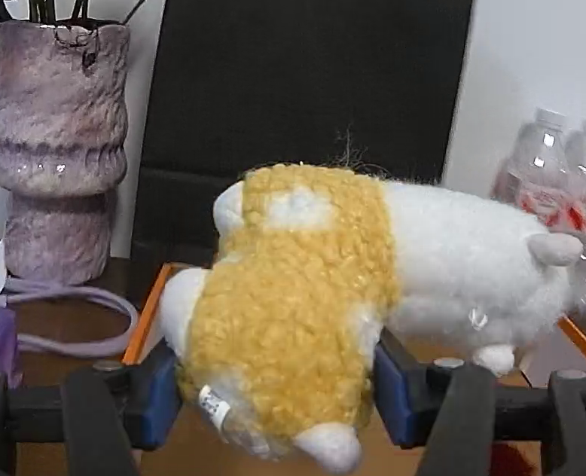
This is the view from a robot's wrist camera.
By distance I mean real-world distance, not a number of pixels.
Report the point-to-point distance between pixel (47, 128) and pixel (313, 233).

373 mm

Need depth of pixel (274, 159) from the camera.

468 mm

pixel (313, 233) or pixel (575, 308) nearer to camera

pixel (313, 233)

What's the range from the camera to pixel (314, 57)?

447 mm

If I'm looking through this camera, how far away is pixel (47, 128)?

430 mm

